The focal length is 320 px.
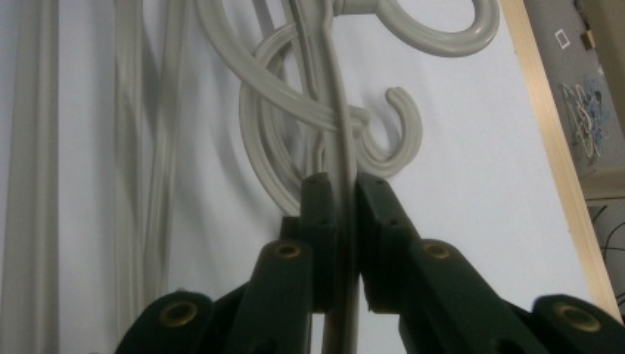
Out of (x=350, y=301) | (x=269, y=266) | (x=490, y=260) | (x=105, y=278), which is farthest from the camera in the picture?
(x=490, y=260)

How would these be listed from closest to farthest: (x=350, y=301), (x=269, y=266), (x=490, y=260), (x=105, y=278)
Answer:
(x=269, y=266) < (x=350, y=301) < (x=105, y=278) < (x=490, y=260)

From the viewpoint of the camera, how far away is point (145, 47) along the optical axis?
17.5 cm

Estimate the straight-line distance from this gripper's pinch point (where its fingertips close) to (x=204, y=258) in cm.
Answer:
9.8

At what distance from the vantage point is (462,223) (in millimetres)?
265

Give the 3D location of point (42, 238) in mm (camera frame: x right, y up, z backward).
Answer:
(-110, -25, -129)

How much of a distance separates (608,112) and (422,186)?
2.304 meters

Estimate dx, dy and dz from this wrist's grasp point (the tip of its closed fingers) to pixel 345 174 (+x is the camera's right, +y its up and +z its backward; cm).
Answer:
(0.1, 0.7, 1.6)

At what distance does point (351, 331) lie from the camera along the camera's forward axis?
0.285 feet

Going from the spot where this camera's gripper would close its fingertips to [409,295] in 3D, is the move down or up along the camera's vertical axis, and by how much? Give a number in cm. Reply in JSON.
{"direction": "down", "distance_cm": 1.9}

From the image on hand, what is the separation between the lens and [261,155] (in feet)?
0.588

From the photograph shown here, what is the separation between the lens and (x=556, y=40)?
5.698ft

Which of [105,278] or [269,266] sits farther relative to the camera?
[105,278]

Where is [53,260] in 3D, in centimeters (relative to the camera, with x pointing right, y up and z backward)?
(-11.3, -3.7, -14.0)

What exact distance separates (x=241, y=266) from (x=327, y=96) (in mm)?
122

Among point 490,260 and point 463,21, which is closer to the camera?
point 490,260

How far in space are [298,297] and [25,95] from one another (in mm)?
155

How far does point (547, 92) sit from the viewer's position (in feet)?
1.311

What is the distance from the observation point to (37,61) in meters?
0.143

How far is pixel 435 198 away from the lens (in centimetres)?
25.6

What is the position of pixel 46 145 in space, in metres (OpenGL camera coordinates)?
(-0.114, 0.014, -0.136)

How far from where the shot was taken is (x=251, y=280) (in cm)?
6.0

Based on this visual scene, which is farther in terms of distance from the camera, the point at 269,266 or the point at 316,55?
the point at 316,55

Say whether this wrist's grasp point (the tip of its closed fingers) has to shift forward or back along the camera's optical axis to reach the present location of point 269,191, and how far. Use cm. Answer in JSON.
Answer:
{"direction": "forward", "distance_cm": 6.9}

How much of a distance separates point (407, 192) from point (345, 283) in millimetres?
170

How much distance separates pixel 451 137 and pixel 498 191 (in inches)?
2.81

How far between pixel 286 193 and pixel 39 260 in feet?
0.370
